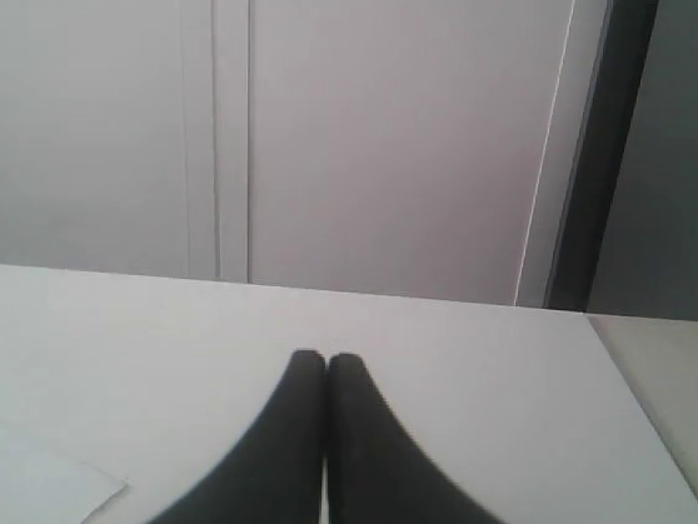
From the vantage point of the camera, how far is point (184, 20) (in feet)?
2.997

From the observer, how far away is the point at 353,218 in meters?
1.014

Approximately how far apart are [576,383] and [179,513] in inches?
24.66

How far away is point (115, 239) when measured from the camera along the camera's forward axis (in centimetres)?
106.8

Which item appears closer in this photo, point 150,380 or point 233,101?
point 150,380

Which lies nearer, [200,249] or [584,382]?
[584,382]

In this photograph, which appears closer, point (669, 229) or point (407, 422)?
point (407, 422)

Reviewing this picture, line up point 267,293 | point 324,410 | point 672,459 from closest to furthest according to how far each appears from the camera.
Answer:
point 324,410 < point 672,459 < point 267,293

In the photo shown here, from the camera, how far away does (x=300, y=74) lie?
93.0 cm

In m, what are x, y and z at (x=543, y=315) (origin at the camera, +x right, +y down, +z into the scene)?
(0.232, 0.064, 0.755)

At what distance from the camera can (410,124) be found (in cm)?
94.5

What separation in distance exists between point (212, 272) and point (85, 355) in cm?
44.3

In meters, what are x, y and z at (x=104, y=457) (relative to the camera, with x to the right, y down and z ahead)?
(-0.205, 0.163, 0.523)

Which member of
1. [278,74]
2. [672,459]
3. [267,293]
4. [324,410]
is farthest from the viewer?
[278,74]

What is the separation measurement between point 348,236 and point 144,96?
0.398m

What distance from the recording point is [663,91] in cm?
84.5

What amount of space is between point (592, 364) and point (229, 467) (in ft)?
2.142

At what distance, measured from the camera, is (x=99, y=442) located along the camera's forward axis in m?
0.538

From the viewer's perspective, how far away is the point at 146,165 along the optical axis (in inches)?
39.70

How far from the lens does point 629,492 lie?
0.513 metres

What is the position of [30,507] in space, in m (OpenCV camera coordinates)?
(-0.242, 0.186, 0.475)

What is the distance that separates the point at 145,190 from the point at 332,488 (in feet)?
3.352

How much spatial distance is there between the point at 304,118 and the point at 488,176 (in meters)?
0.302
